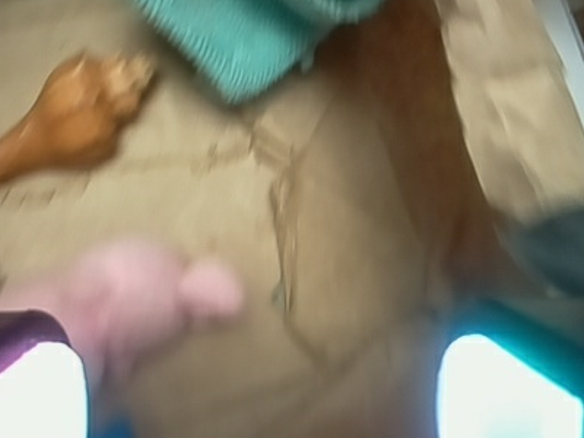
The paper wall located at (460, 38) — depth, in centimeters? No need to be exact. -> 10 cm
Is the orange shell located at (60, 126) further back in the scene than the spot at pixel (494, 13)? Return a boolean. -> true
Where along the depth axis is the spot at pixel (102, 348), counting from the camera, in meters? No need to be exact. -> 0.15 m
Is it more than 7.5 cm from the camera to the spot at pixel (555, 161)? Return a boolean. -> true
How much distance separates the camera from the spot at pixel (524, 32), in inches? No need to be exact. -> 4 in
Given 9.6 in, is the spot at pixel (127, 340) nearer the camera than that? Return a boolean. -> true
